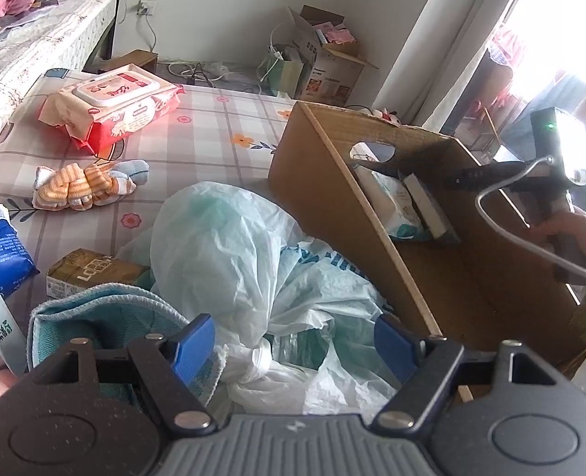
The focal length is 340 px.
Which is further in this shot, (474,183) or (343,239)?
(474,183)

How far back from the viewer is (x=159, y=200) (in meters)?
0.361

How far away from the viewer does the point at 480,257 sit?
1.489ft

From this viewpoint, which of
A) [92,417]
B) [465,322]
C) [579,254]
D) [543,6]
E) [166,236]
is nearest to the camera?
[92,417]

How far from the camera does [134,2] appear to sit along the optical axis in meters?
1.355

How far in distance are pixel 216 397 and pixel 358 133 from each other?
1.217ft

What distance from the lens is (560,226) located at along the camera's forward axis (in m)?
0.283

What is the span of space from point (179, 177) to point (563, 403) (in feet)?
1.346

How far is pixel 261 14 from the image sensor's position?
1.635 meters

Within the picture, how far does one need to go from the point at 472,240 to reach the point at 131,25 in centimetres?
190.6

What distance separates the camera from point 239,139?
0.490 m

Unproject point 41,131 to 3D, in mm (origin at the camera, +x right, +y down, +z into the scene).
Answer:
(-336, -143, 353)

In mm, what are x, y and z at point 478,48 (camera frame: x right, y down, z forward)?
(900, -928, 1305)

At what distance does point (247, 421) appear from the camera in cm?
5.9

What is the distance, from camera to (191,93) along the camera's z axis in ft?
1.793

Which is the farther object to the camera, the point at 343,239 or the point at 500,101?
the point at 500,101

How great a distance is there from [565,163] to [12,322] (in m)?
0.510

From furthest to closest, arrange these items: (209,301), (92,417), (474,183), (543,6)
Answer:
1. (543,6)
2. (474,183)
3. (209,301)
4. (92,417)

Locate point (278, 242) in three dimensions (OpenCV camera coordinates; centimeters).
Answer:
(-1.0, 0.3, 22.3)

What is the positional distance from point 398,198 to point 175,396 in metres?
0.439

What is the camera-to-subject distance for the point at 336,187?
0.994 ft

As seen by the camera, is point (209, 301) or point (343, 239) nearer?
point (209, 301)

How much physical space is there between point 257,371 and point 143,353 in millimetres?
95
